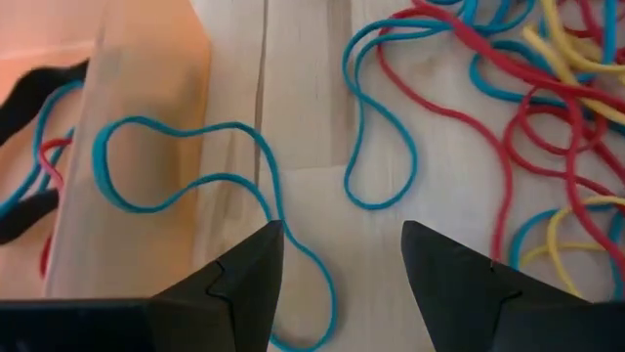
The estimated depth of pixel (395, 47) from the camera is 14.5 centimetres.
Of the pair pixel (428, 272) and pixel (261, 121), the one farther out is pixel (261, 121).
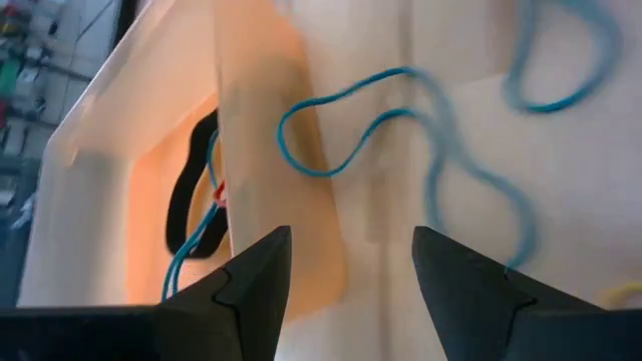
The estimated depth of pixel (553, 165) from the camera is 10.8 centimetres.
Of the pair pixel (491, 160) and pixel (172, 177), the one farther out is pixel (172, 177).
